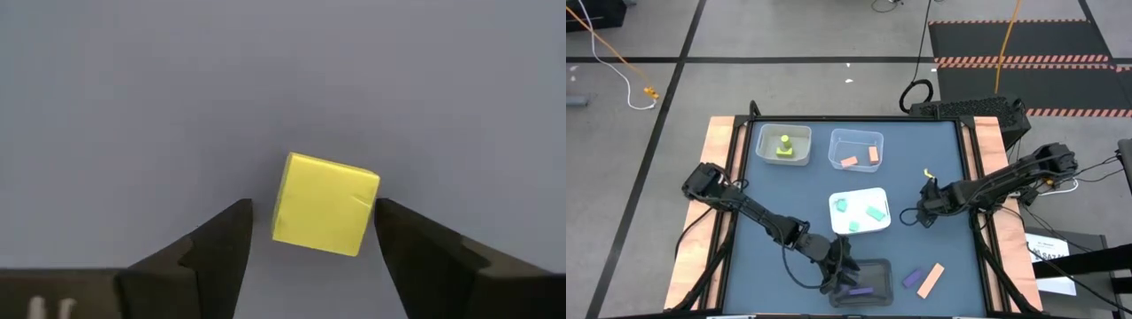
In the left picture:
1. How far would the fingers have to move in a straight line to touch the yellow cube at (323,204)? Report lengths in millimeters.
21
